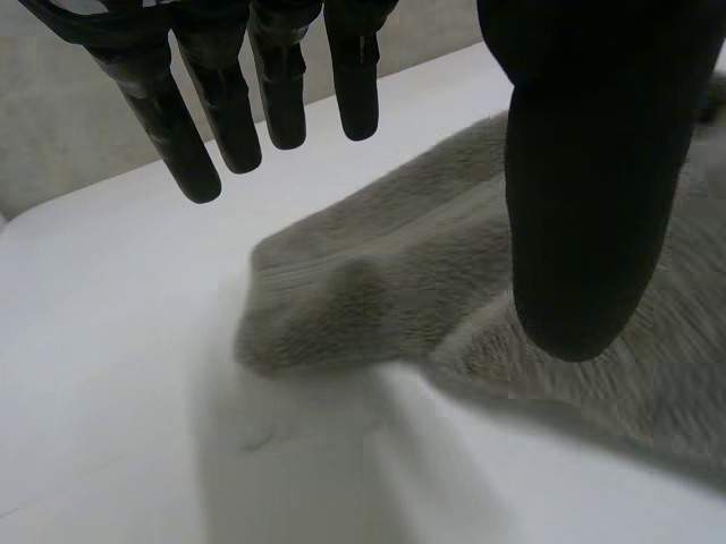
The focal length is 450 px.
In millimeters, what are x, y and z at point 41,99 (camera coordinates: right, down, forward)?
(-419, -230, 572)

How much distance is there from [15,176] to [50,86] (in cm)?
13.4

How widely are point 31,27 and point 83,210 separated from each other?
223 millimetres

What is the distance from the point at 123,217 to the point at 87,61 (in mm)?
225

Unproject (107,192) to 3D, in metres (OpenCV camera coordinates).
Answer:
(-0.349, -0.114, 0.601)

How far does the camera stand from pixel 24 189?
61.3 cm

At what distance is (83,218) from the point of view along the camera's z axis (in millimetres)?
549

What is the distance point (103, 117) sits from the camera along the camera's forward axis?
60.7 centimetres

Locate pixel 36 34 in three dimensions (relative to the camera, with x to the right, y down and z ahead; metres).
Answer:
(-0.401, -0.296, 0.541)

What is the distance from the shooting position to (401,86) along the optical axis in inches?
26.29

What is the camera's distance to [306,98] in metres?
0.695

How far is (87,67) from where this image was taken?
1.886 feet

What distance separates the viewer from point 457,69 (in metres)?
0.669

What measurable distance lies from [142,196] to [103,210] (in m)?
0.049

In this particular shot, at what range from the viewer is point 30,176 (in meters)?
0.608

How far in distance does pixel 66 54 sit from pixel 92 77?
3.5 cm

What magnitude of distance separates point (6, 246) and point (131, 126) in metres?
0.224

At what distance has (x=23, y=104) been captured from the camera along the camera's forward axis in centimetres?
56.9
